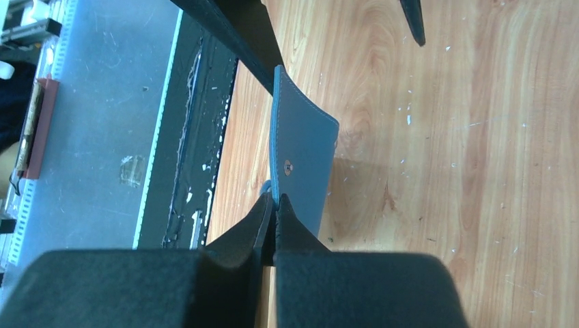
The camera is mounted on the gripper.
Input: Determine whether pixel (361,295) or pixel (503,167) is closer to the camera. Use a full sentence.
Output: When pixel (361,295) and pixel (503,167) are compared by distance to the camera, the closer is pixel (361,295).
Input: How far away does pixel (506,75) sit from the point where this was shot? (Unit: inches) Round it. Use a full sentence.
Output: Looking through the camera, pixel (506,75) is about 9 inches away.
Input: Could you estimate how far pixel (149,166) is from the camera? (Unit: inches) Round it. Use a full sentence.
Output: From the viewpoint of this photo, pixel (149,166) is 17 inches away.
